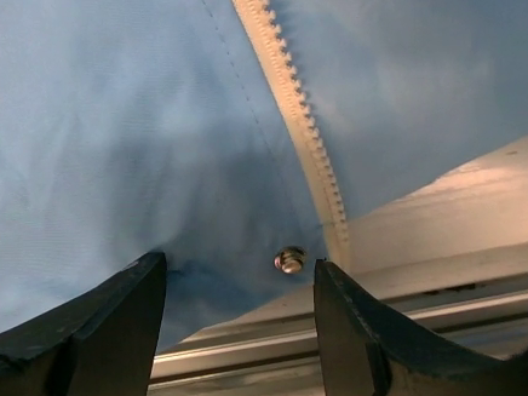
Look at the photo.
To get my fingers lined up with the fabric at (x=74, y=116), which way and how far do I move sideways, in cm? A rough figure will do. 4 centimeters left
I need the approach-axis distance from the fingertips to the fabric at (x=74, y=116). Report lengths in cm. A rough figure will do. 2 centimeters
